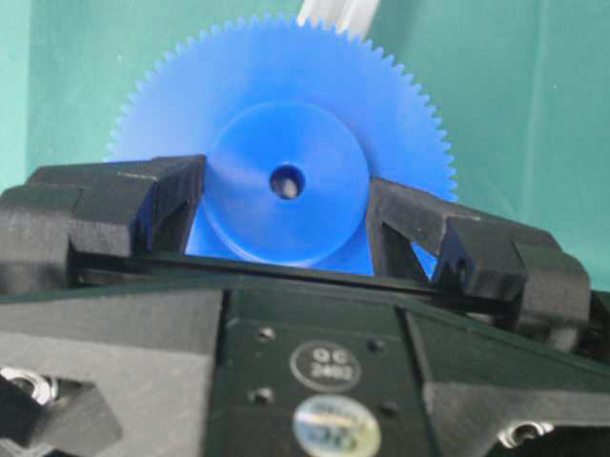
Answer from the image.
Question: So how far away from us is the surface at (550, 164) in this picture?
Answer: Roughly 320 millimetres.

Question: Estimate how far from the lens the surface at (451, 104) is.
Answer: Roughly 306 millimetres.

Question: Camera distance of the surface at (82, 55)?
Answer: Roughly 273 millimetres.

Question: Depth estimate for the surface at (61, 370), please.
Answer: Roughly 87 millimetres.

Question: Is the distance from the camera to the surface at (341, 387) greater than the distance to the surface at (255, 270)?
Answer: No.

